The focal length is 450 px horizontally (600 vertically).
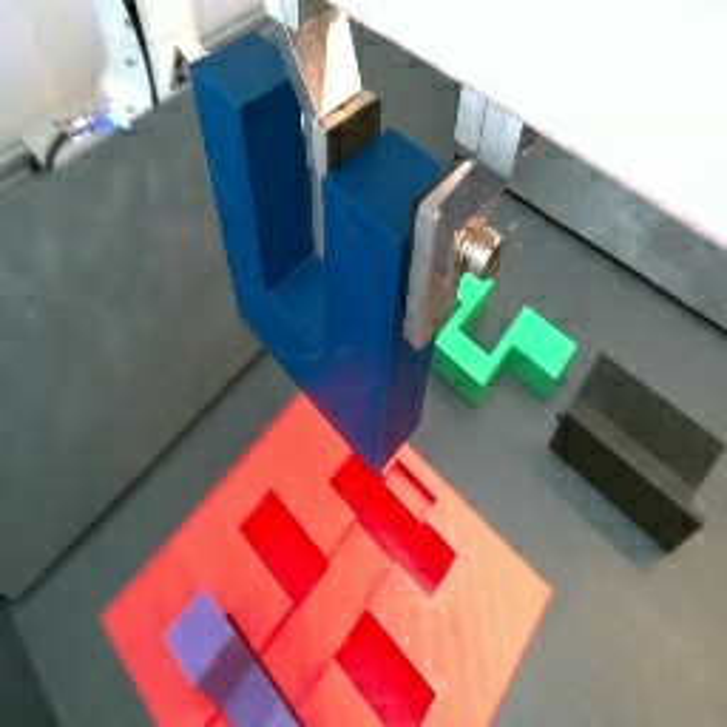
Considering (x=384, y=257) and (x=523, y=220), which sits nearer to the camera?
(x=384, y=257)

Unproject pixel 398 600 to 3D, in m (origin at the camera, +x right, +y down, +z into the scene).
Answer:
(0.032, 0.126, 0.319)

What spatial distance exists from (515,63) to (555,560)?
38.4 cm

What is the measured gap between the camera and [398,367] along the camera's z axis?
0.528 feet

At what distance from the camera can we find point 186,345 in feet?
1.436

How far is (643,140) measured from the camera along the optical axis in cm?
6.3

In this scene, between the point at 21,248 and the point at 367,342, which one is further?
the point at 21,248

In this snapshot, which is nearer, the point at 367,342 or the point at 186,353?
the point at 367,342

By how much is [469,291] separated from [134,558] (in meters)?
0.386

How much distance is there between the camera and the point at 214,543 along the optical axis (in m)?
0.338

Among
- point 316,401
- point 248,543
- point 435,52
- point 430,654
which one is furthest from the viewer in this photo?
point 248,543

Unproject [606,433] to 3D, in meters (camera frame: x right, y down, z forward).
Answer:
(0.248, 0.049, 0.436)

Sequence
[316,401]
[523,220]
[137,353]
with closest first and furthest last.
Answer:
[316,401]
[137,353]
[523,220]

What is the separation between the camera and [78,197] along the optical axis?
380mm

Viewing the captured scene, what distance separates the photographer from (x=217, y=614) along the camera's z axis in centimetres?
26.1

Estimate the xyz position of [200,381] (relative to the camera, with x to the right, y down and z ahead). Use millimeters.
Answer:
(-155, 11, 446)

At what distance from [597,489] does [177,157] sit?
464 millimetres

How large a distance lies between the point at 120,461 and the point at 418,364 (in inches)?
13.41

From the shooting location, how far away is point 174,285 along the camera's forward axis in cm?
43.0

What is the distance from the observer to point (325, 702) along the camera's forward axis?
290 mm

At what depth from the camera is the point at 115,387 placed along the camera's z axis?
40.2 centimetres

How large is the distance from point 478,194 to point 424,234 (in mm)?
16

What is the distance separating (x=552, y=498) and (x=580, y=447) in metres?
0.044
